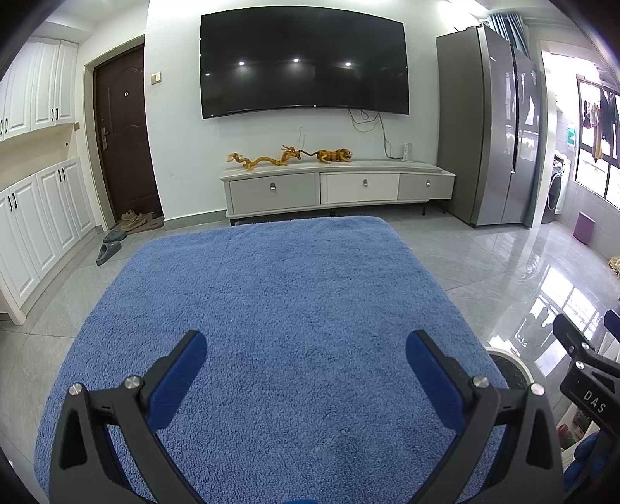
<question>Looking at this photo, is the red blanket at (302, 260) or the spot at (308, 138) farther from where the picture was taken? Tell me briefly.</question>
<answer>The camera can't see the red blanket from here.</answer>
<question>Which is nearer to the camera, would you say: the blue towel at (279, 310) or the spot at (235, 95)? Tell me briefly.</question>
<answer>The blue towel at (279, 310), I think.</answer>
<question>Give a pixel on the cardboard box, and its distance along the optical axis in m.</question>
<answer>The camera can't see the cardboard box from here.</answer>
